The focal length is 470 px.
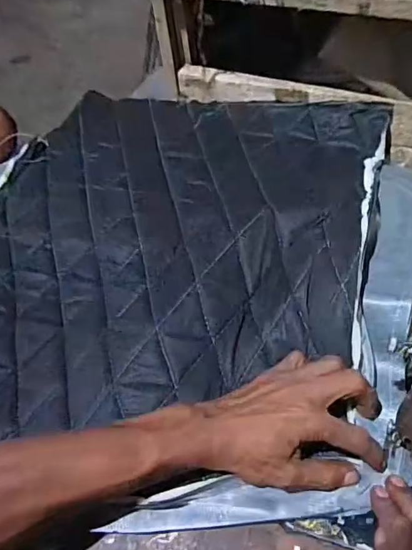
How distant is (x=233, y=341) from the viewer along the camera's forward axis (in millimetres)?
440

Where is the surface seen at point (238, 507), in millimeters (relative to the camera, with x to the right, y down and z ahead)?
(26, 188, 352)

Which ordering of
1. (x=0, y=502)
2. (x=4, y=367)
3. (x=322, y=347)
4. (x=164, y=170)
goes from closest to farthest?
(x=0, y=502) < (x=322, y=347) < (x=4, y=367) < (x=164, y=170)

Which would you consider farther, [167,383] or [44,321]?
[44,321]

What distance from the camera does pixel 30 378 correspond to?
1.490 ft

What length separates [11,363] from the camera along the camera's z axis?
46.5 cm

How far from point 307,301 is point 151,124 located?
1.159ft

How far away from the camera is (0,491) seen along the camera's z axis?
28.2 centimetres

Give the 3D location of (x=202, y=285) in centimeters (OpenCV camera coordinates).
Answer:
(-0.2, 1.3, 46.0)

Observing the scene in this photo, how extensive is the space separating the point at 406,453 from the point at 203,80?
52.8 centimetres

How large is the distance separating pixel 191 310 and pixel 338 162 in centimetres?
25.8

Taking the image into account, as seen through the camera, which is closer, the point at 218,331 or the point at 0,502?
the point at 0,502

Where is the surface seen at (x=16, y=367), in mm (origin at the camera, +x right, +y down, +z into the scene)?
(-183, 92, 463)

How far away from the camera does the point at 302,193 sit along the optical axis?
0.524 metres

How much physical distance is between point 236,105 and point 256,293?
1.034 ft

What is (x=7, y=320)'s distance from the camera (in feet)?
1.624

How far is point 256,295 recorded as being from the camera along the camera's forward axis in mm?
458

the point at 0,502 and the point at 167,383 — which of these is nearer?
the point at 0,502

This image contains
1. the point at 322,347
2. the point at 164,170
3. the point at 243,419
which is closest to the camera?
the point at 243,419

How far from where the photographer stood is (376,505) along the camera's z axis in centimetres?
33.8

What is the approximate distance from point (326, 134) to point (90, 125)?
1.004 ft

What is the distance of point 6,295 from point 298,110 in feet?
1.378

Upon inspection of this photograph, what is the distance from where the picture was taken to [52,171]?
0.614m
